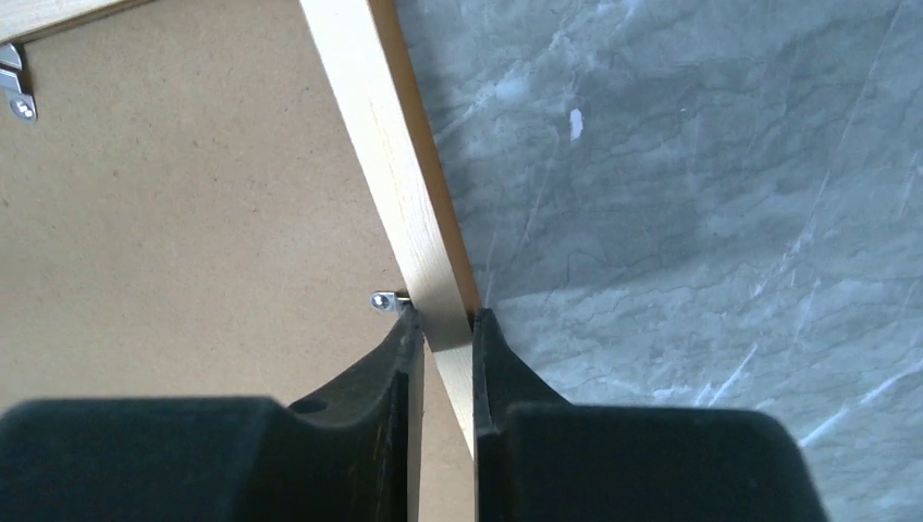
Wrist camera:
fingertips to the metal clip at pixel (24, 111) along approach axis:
3.7 cm
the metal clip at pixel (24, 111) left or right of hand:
left
